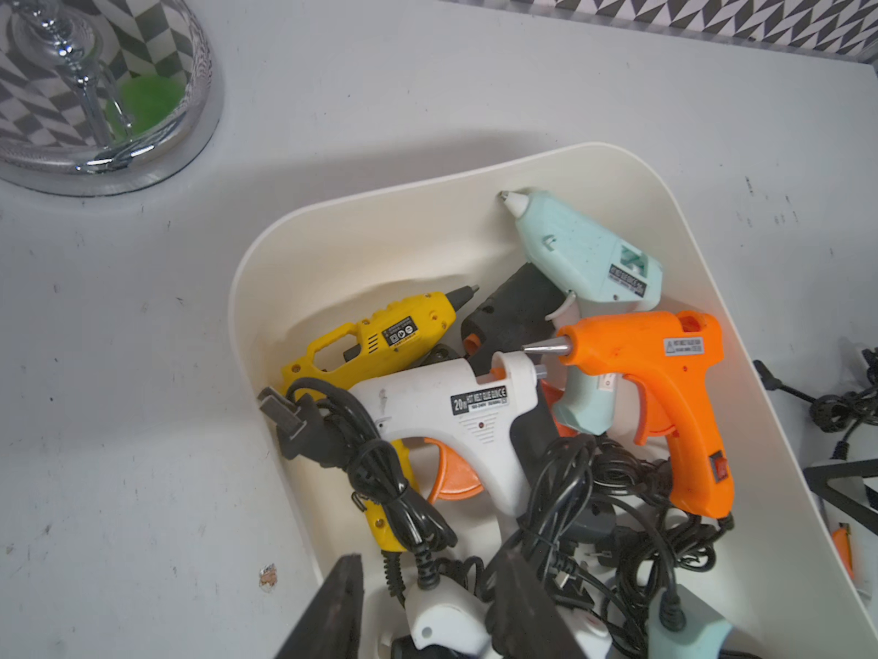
the orange gun near (x=663, y=348) left/right of gripper ... right
the yellow gun near (x=404, y=330) ahead of fingertips along the gripper's axis ... 135 mm
jaw tips to the orange gun near (x=663, y=348) forward along the gripper's axis ... 116 mm
side offset from the jaws to the yellow gun near (x=404, y=330) ... right 3 mm
